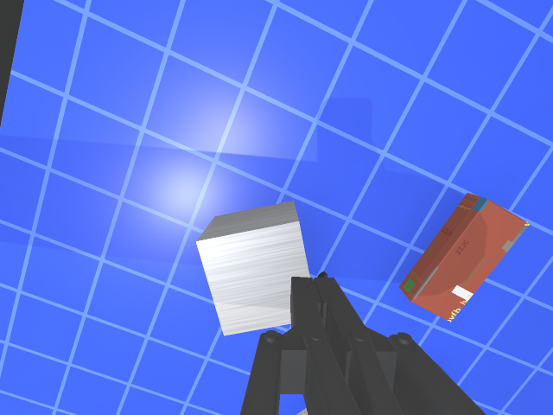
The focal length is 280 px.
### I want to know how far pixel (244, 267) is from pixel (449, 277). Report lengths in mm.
154

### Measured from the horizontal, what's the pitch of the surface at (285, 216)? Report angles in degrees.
90

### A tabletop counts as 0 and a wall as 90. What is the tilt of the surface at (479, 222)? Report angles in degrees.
1

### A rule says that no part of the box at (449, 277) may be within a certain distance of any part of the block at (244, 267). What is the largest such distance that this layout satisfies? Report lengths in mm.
77

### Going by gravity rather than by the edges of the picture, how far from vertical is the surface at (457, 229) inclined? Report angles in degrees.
0

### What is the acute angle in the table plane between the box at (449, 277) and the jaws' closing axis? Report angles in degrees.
63

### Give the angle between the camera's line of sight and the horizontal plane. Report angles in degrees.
76

